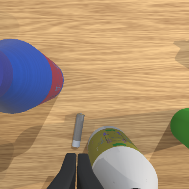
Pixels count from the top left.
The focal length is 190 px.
Q: distance between pixel column 100, row 120 and the bottle at column 119, row 161? Use a full sentence.
Going straight from pixel column 100, row 120 to the bottle at column 119, row 161 covers 0.112 m.

Tell me the distance from the camera to the battery at column 78, row 130. Use a full sentence.
Looking through the camera, the battery at column 78, row 130 is about 0.254 m away.

i need the depth for the bottle at column 119, row 161
Use a full sentence.
In this image, the depth of the bottle at column 119, row 161 is roughly 0.156 m.

Pixel column 180, row 61 and the battery at column 78, row 130: distance? Use a full sentence.
The distance from pixel column 180, row 61 to the battery at column 78, row 130 is 0.166 m.

